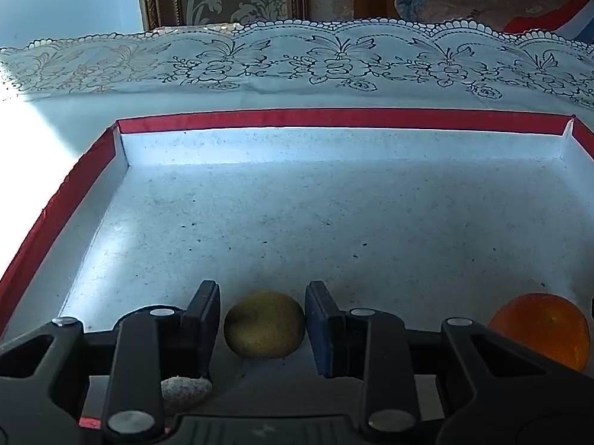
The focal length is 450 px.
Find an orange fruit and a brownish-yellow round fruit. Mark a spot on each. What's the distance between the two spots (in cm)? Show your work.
Orange fruit: pixel (549, 324), depth ~ 12.8 cm
Brownish-yellow round fruit: pixel (265, 324), depth ~ 14.6 cm
Offset across the image ~ 10.1 cm
Depth offset = 14.6 - 12.8 = 1.8 cm
Total distance = sqrt(offset across the image**2 + depth offset**2) = sqrt(10.1**2 + 1.8**2) = 10.3 cm
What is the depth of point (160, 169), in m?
0.278
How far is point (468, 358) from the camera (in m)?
0.076
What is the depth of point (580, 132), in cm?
24.1
